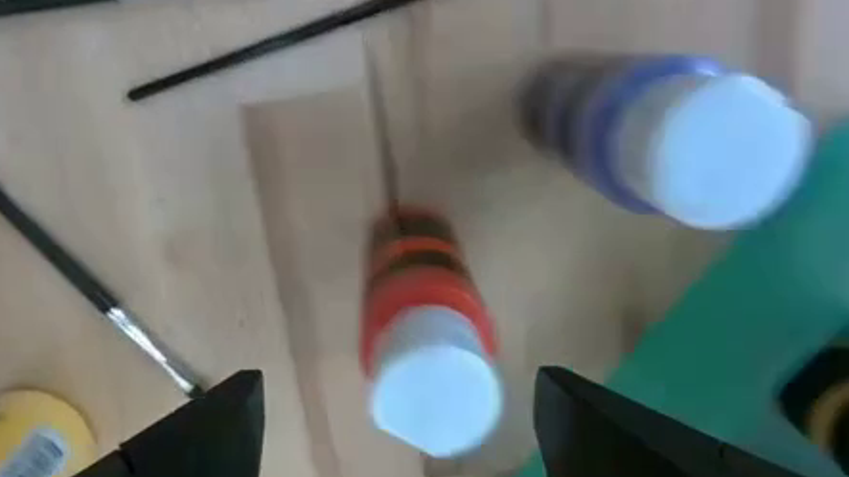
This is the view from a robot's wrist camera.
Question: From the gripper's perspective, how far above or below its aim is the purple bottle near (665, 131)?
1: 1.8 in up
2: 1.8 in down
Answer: 1: 1.8 in up

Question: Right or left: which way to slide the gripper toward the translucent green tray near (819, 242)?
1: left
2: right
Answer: 2: right

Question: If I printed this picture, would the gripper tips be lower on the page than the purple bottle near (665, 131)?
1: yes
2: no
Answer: 1: yes

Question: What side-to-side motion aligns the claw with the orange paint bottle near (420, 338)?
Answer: 0.1 in right

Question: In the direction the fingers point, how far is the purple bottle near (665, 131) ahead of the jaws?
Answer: 0.5 in

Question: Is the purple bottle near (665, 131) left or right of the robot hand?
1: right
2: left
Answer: 1: right

